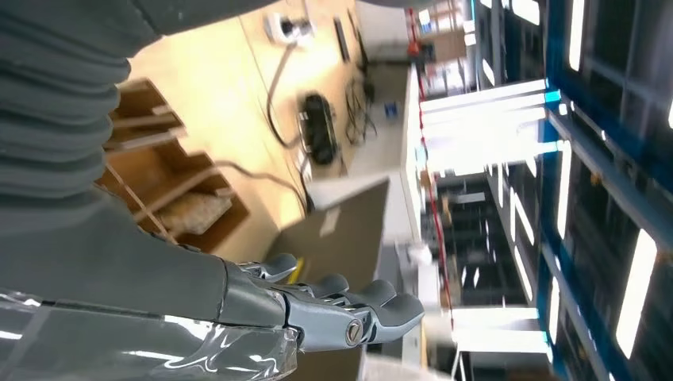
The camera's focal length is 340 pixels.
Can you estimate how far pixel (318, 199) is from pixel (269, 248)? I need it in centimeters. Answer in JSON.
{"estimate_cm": 28.3}
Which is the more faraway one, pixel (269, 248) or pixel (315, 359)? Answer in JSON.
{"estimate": "pixel (269, 248)"}
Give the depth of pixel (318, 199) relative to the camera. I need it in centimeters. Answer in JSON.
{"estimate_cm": 90.1}
